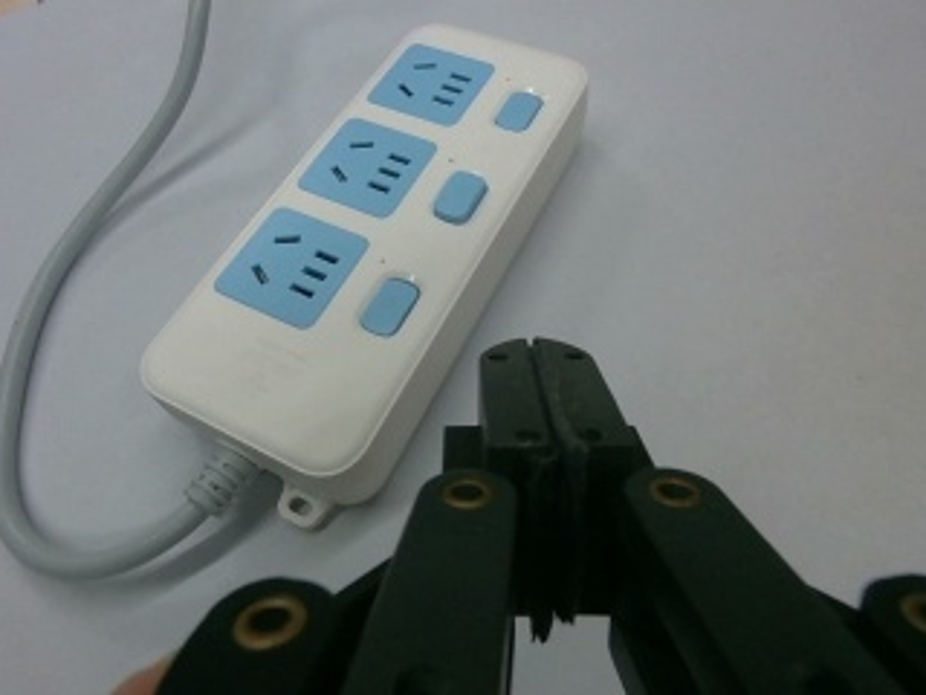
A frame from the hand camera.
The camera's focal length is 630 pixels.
Q1. what depth is the white power strip at
A1. The white power strip sits about 16.6 centimetres away.

Q2. Would the white power strip make it through a 3 centimetres-wide passage? (yes/no)
A2. No.

Q3. i need the depth for the blue switch button at pixel column 392, row 302
A3. Depth: 17.3 centimetres.

Q4. Roughly how far is the white power strip at pixel column 299, row 357 from the blue switch button at pixel column 392, row 302 in the actual scene?
A4. Straight line: 2.9 centimetres.

